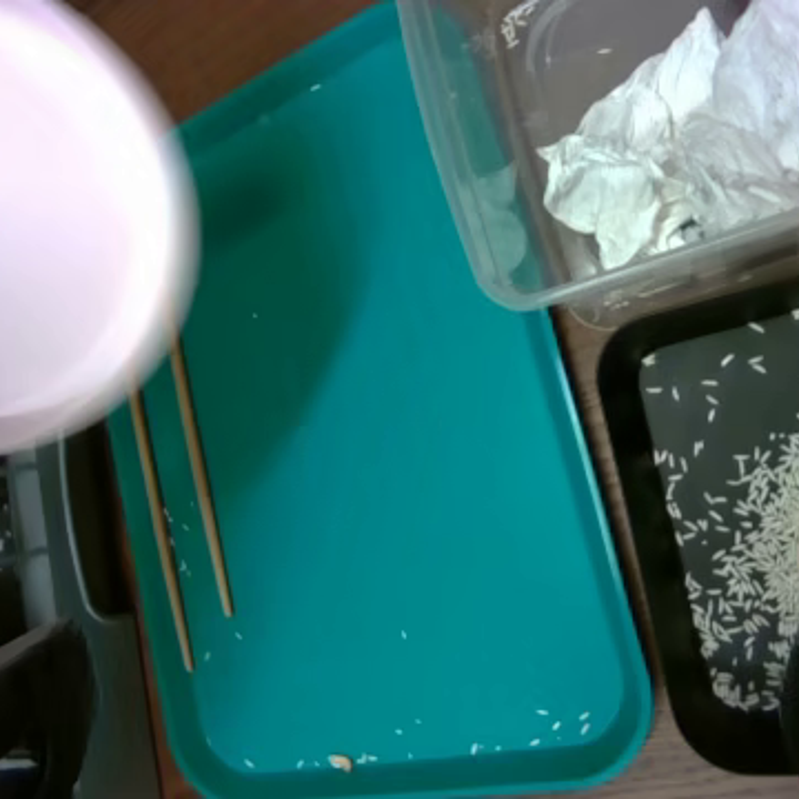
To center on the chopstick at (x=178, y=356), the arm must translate left.
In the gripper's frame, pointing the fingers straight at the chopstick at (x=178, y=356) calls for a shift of 167 mm left and 97 mm down.
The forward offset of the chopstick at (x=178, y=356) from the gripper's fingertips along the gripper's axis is 357 mm.
